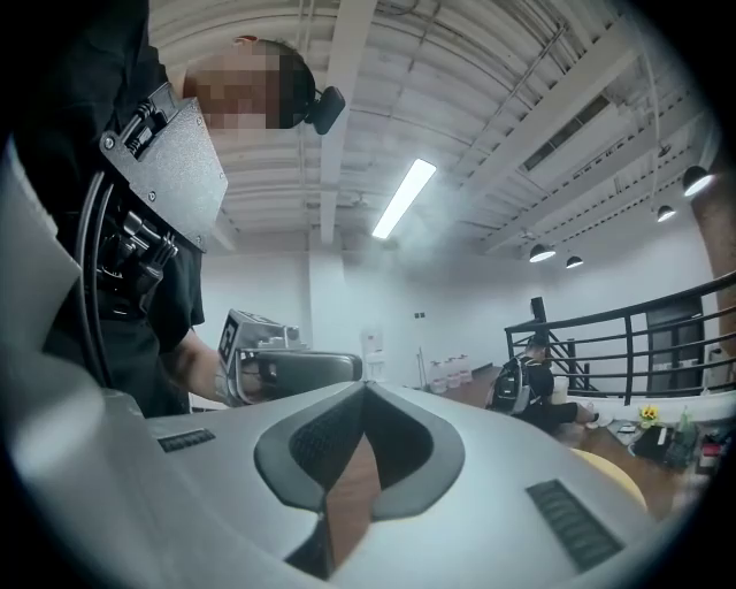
point (503, 345) camera range: 4.27 m
viewer distance to point (205, 258): 3.47 m
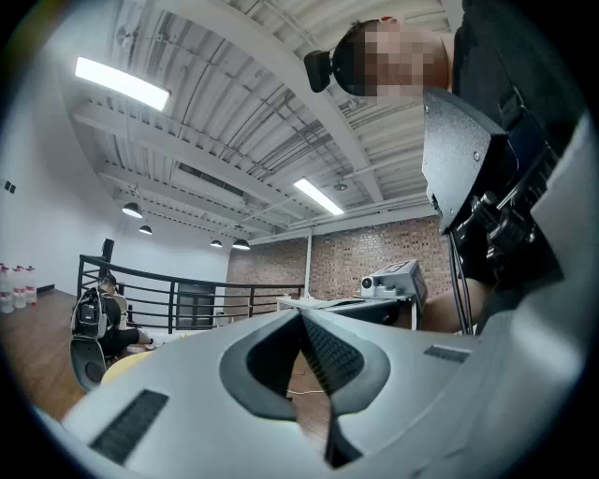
point (256, 254) camera range: 7.54 m
viewer distance to point (375, 198): 3.60 m
